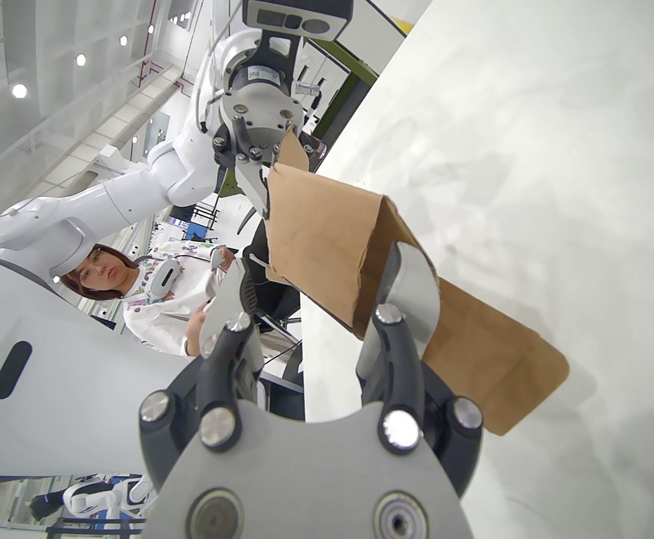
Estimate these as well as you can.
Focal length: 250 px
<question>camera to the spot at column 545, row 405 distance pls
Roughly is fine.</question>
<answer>Approximately 157 mm.</answer>
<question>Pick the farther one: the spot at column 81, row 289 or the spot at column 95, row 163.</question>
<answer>the spot at column 95, row 163</answer>
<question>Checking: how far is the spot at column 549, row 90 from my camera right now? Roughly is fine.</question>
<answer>207 mm.</answer>
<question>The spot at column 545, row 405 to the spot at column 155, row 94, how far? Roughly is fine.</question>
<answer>Estimated: 7398 mm.</answer>
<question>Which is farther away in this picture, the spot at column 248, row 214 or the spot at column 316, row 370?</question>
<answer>The spot at column 248, row 214 is farther.</answer>
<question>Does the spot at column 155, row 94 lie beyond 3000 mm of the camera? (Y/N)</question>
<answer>Y</answer>
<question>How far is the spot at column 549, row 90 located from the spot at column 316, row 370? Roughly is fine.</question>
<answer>I get 468 mm.</answer>
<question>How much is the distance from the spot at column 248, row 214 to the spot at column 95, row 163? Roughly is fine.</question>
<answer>5446 mm or so.</answer>
